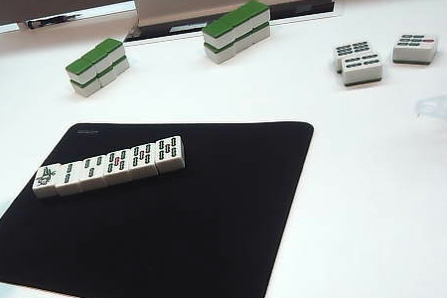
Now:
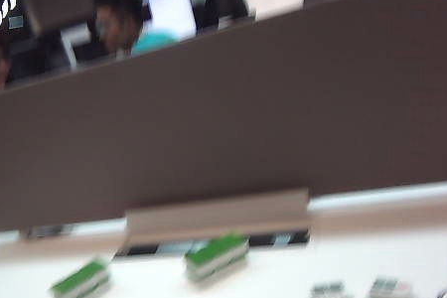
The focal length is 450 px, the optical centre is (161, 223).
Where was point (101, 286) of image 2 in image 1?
[118, 66]
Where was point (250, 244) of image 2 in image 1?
[272, 16]
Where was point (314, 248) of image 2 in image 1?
[339, 13]
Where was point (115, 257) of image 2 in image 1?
[127, 40]
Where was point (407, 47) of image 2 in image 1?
out of view
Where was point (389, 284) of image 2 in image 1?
[416, 38]
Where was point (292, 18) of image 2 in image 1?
out of view
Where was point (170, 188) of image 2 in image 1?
out of view
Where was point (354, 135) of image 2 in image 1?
out of view
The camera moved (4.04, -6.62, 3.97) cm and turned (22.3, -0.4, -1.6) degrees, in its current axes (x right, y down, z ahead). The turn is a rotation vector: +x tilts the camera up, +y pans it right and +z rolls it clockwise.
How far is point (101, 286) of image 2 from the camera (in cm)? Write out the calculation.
In image 1: (118, 66)
Lens distortion: small
Corrected for the turn = (118, 66) rotated by (-22.3, 0.4, 1.6) degrees = (125, 246)
Shift in y = 246 − 286 = -40 px
Pixels from centre = 246 − 223 = 23 px
Depth = (focal length × move down − pixels from centre × move ahead) ÷ shift = (450 × (-6.62) − 23 × 3.97) ÷ (-40) = (-2979 − 91.31) ÷ (-40) = -3070.31 ÷ (-40) = 76.8 cm
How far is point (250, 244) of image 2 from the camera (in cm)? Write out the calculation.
In image 1: (272, 16)
Lens distortion: small
Corrected for the turn = (272, 16) rotated by (-22.3, 0.4, 1.6) degrees = (268, 207)
Shift in y = 207 − 244 = -37 px
Pixels from centre = 207 − 223 = -16 px
Depth = (focal length × move down − pixels from centre × move ahead) ÷ shift = (450 × (-6.62) − (-16) × 3.97) ÷ (-37) = (-2979 − (-63.52)) ÷ (-37) = -2915.48 ÷ (-37) = 78.8 cm
